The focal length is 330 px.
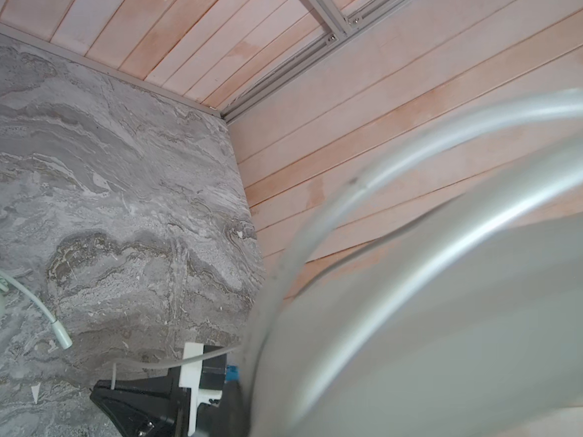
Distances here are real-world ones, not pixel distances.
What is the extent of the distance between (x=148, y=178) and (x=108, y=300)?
0.764 ft

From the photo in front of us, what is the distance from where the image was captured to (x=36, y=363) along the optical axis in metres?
0.372

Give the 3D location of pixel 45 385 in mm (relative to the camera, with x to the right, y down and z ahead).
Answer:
(-296, 188, 373)

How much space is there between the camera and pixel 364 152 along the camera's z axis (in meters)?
0.804

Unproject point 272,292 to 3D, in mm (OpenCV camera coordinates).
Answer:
(-5, 17, 86)

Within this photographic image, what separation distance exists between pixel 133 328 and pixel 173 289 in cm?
10.2

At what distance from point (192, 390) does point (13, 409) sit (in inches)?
8.18

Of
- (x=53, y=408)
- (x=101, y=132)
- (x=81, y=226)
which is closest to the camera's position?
(x=53, y=408)

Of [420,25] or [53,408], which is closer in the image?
[53,408]

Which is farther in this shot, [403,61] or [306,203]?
[306,203]

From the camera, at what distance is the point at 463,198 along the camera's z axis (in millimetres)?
61

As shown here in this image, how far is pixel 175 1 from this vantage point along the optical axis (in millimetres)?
574

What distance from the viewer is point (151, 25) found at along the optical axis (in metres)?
0.597

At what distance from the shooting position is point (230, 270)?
28.91 inches

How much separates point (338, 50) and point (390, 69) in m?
0.136

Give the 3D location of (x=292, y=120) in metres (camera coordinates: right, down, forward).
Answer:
(-0.003, -0.242, 0.877)

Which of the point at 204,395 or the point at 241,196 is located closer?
the point at 204,395

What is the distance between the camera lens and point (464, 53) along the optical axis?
711 mm

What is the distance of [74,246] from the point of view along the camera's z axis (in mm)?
449

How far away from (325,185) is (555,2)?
1.710ft

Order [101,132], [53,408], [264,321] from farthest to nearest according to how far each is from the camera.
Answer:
[101,132]
[53,408]
[264,321]

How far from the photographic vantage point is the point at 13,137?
418 mm

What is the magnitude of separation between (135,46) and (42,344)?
0.527m
